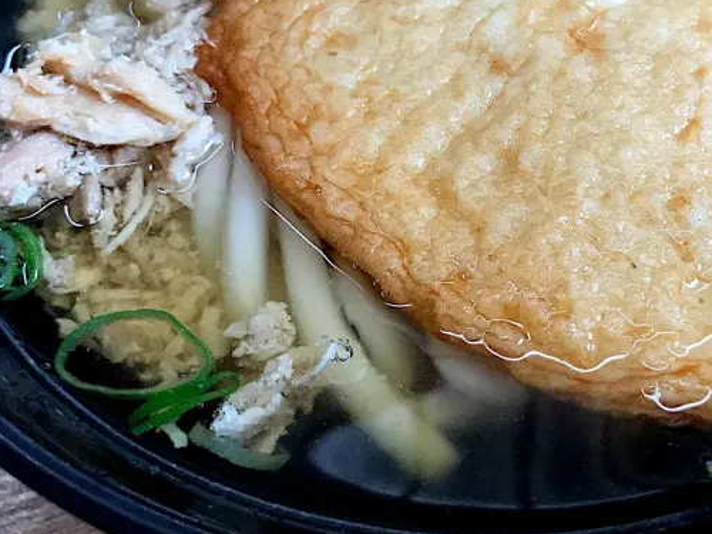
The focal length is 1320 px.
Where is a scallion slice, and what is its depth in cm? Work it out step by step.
Location: (131, 316)
Endpoints: (54, 353), (212, 353)
Apparent size = 212 - 54 = 158 px
Real size ≈ 2.2 cm
Distance = focal length × real size / apparent size = 1320 × 2.2 / 158 = 18.4 cm
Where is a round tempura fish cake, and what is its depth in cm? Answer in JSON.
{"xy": [617, 140], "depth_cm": 19.5}
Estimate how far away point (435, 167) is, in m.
0.197
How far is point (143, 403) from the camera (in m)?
0.182
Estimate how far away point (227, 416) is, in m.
0.182
